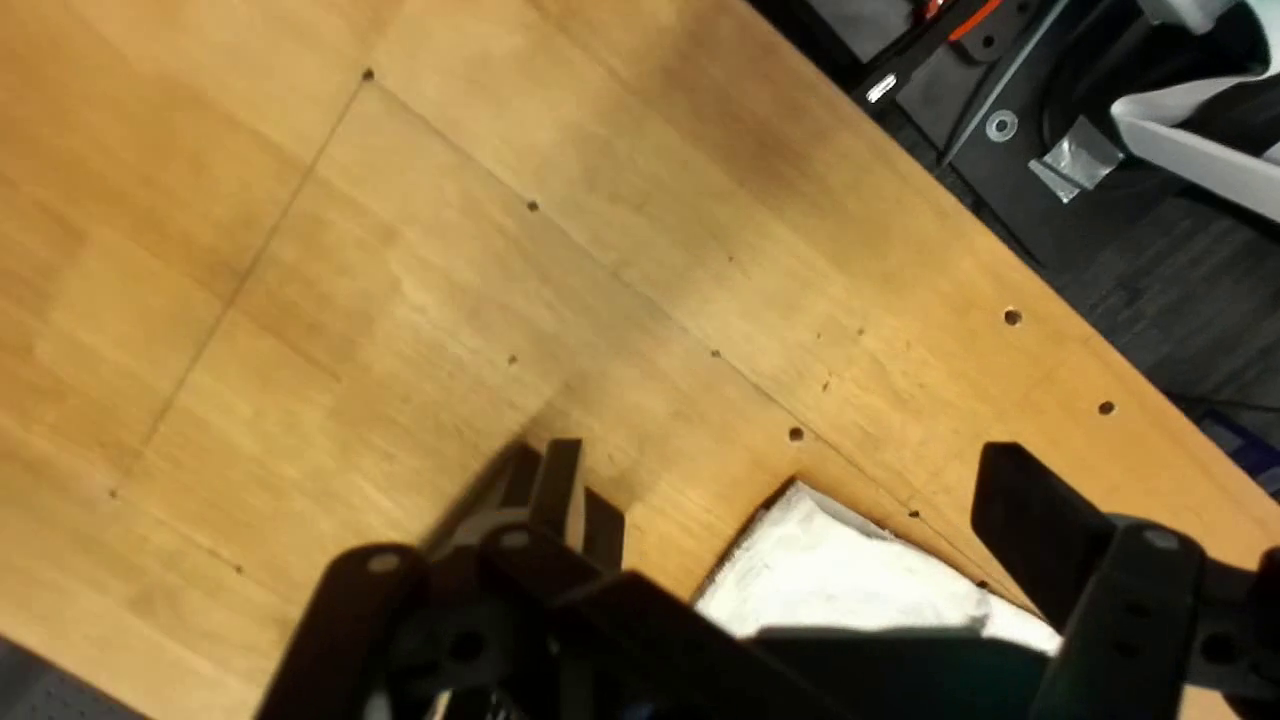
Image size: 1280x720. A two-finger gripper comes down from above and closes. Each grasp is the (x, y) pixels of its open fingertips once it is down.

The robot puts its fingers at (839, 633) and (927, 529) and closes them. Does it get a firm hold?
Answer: Yes

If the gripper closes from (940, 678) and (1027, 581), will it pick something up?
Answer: No

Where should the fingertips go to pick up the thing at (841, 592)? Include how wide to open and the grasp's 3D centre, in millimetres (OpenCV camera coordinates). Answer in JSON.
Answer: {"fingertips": [[849, 633], [933, 532]], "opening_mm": 87, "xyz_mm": [152, 135, 451]}

